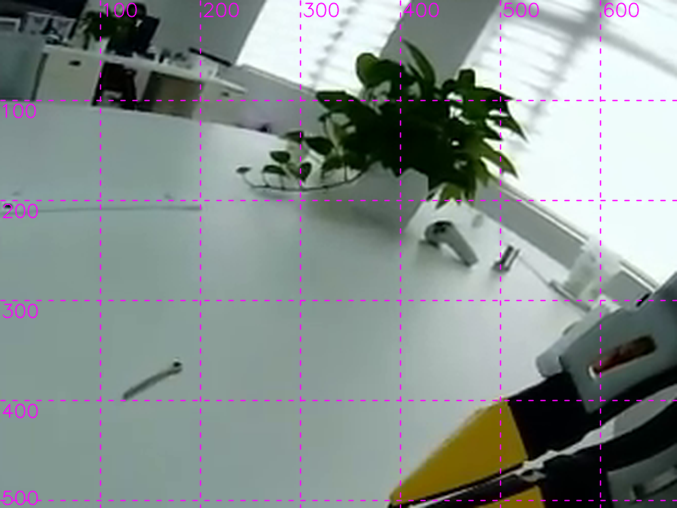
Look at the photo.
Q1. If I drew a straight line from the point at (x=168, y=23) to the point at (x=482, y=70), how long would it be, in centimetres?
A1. about 392.6 cm

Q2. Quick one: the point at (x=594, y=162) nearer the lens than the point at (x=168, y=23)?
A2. yes

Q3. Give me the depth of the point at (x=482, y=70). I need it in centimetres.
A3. about 245.5 cm

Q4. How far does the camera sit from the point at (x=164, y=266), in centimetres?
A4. about 38.3 cm

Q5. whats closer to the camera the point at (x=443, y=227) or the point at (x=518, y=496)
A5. the point at (x=518, y=496)

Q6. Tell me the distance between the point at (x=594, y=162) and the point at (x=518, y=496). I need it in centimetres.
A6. about 247.1 cm

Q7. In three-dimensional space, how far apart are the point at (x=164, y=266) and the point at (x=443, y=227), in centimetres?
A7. about 63.8 cm

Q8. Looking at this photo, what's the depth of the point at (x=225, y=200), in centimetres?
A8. about 60.6 cm

